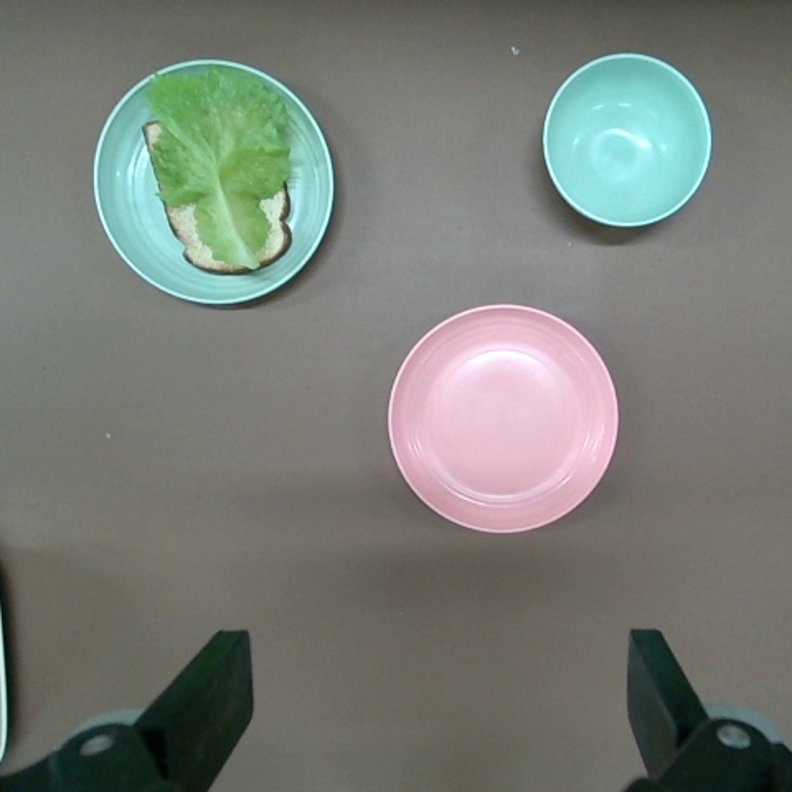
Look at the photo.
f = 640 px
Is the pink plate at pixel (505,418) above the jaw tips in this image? yes
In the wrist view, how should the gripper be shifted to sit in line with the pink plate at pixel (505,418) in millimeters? 31 millimetres right, then 13 millimetres up
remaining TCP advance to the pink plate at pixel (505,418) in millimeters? 412 millimetres
